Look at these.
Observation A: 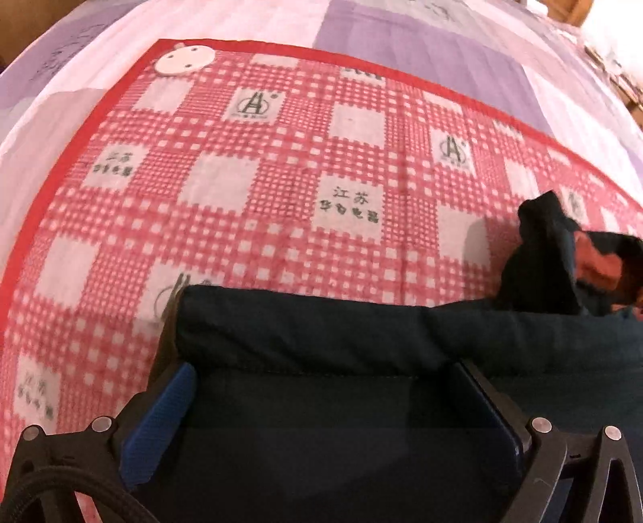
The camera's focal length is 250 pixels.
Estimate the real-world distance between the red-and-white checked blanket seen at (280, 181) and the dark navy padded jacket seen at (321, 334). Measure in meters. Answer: 0.076 m
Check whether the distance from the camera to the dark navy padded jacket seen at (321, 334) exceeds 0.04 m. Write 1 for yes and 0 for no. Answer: 1
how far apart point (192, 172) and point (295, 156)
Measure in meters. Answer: 0.056 m
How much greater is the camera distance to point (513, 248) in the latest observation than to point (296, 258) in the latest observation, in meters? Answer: 0.023 m
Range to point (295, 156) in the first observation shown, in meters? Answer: 0.127 m
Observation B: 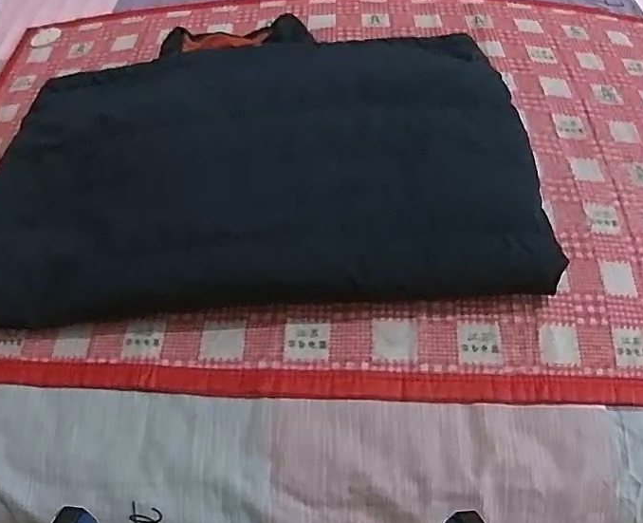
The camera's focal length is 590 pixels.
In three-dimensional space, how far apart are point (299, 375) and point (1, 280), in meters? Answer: 0.346 m
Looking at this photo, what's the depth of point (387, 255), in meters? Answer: 0.561 m
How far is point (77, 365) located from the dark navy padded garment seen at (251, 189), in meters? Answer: 0.256 m
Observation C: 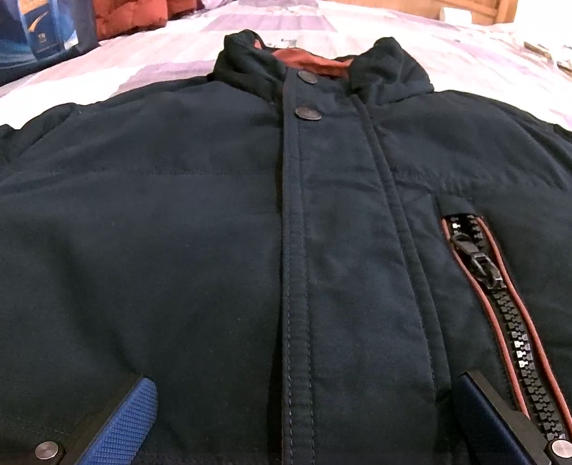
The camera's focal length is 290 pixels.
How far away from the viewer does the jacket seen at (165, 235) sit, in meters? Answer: 0.122 m
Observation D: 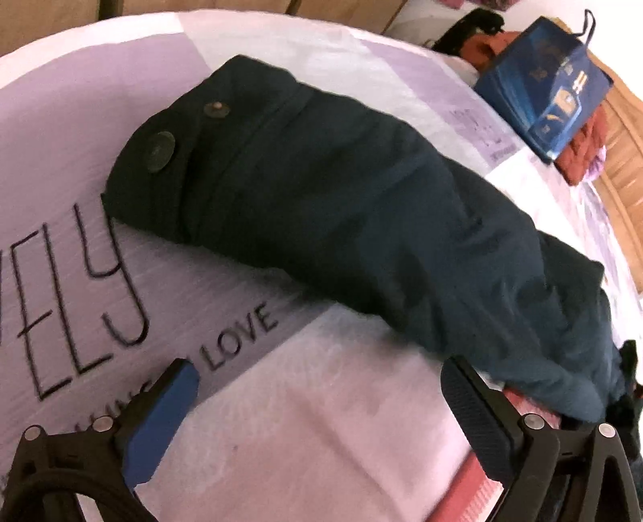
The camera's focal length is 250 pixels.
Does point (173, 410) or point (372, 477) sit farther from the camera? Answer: Point (372, 477)
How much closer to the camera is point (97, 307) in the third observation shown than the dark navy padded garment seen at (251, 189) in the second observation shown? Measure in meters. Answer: 0.516 m
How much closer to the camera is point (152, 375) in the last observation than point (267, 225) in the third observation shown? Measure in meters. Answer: 0.042 m
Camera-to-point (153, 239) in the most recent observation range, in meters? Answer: 0.106 m
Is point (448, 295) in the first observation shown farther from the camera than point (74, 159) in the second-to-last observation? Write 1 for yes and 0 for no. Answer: 0
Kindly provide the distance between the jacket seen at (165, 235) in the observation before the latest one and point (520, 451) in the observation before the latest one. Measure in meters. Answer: 0.146 m
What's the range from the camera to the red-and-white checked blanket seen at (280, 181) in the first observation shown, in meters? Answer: 0.121 m
